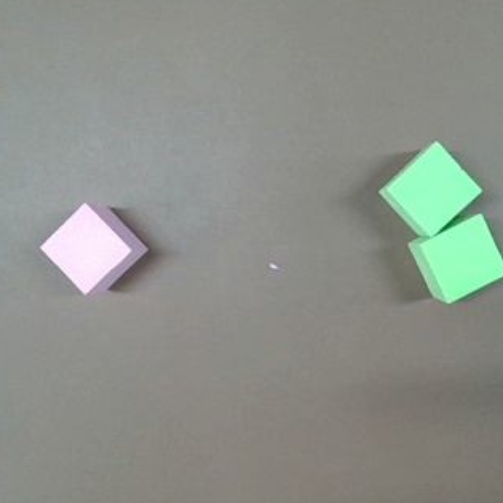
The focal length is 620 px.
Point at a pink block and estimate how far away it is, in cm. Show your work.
Position in the image: (91, 245)
Endpoints: (66, 220), (120, 274)
Size in pixels = √((120 - 66)² + (274 - 220)²) = 76 px
True size ≈ 6.6 cm
Depth = focal length × true size / size in pixels = 620 × 6.6 / 76 = 53.8 cm
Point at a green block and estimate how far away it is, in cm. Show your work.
Position in the image: (433, 189)
Endpoints: (402, 218), (458, 165)
Size in pixels = √((458 - 402)² + (218 - 165)²) = 77 px
True size ≈ 6.7 cm
Depth = focal length × true size / size in pixels = 620 × 6.7 / 77 = 53.9 cm
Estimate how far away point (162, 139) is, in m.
0.60
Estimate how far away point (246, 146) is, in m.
0.60
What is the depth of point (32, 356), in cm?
63.6
